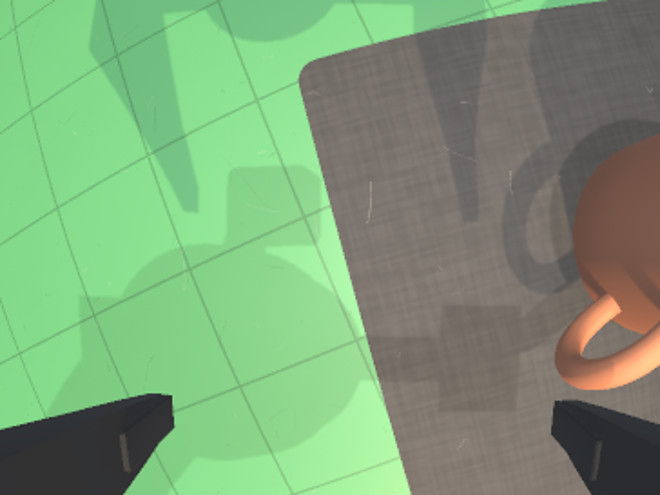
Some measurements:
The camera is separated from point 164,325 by 22.4 centimetres.
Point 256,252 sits 21.9 centimetres from the camera.
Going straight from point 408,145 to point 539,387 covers 11.7 centimetres.
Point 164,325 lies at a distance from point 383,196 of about 11.2 centimetres.
